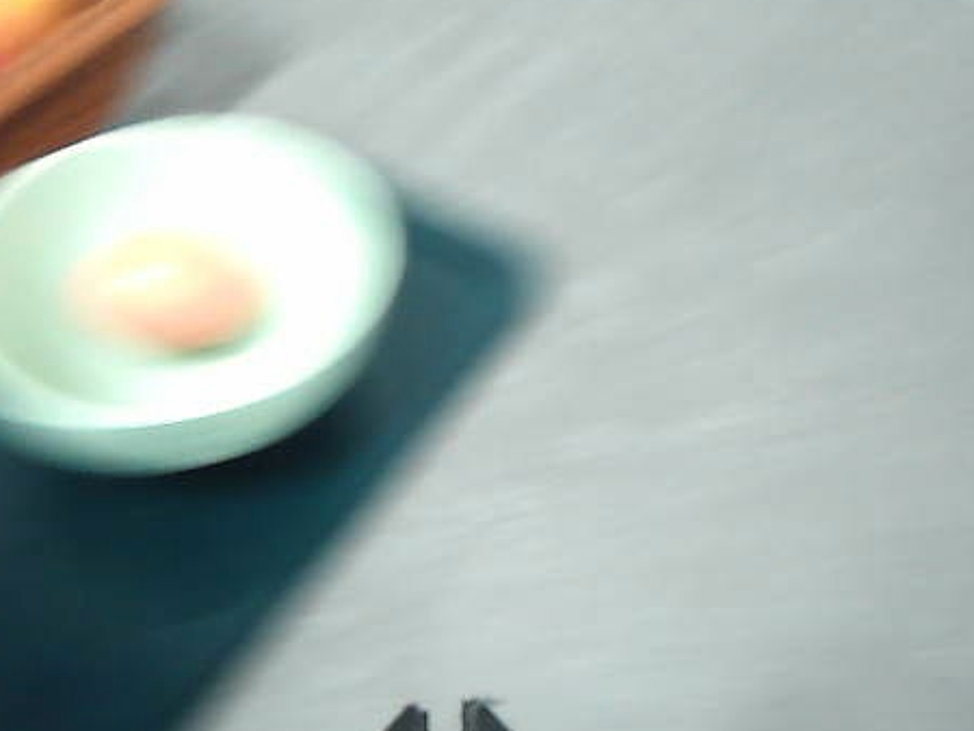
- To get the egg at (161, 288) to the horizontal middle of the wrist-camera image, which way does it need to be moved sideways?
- Right
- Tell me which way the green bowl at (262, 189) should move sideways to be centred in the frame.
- Right
